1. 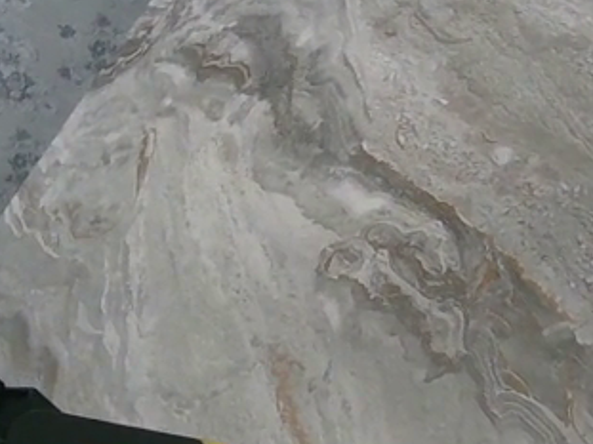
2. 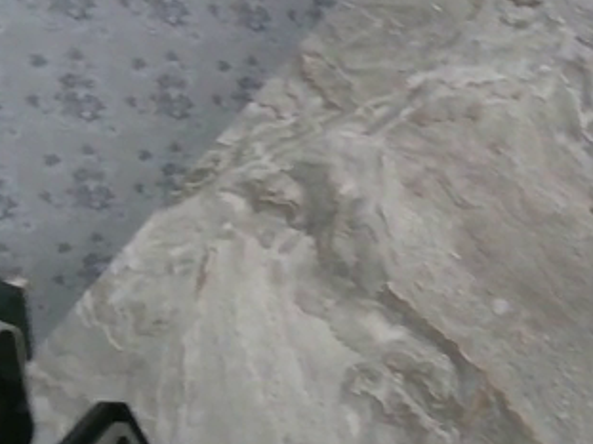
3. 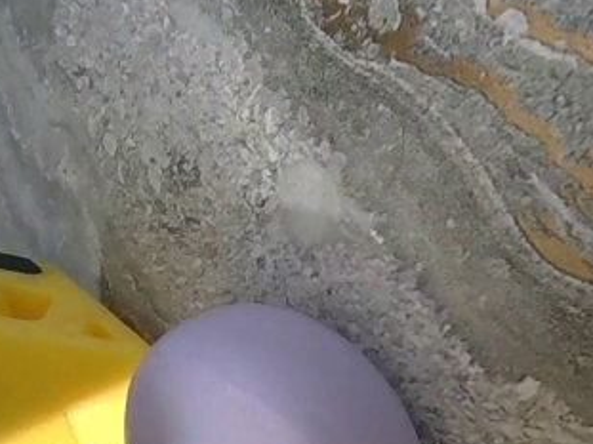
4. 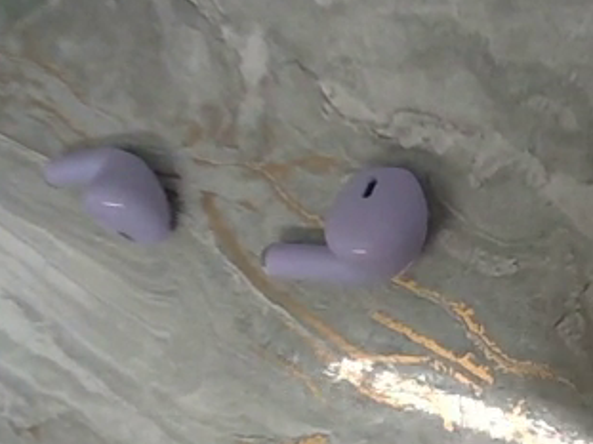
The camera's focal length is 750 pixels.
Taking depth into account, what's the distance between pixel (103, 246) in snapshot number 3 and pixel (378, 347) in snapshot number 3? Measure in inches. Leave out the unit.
2.6
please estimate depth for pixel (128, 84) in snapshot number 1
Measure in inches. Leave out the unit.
22.9
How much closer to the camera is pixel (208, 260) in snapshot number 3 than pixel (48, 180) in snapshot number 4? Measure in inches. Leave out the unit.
1.2
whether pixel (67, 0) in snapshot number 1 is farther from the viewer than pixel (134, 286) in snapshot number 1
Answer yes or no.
Yes
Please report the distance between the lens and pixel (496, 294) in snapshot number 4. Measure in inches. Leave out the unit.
4.3
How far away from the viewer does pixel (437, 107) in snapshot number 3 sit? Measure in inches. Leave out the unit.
3.4
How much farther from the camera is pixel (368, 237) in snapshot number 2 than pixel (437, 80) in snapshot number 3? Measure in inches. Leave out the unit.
17.7
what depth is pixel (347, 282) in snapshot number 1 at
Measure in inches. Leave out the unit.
15.1
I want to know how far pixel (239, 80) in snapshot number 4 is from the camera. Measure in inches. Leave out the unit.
5.2
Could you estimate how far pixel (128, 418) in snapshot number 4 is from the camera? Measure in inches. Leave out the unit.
6.5
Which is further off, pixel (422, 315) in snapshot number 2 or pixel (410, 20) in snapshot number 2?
pixel (410, 20) in snapshot number 2
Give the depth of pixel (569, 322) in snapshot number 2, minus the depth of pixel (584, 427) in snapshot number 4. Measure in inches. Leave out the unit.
12.0
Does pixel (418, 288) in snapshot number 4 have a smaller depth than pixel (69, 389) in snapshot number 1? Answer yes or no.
Yes
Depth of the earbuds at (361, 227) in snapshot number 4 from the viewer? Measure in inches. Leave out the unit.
4.3
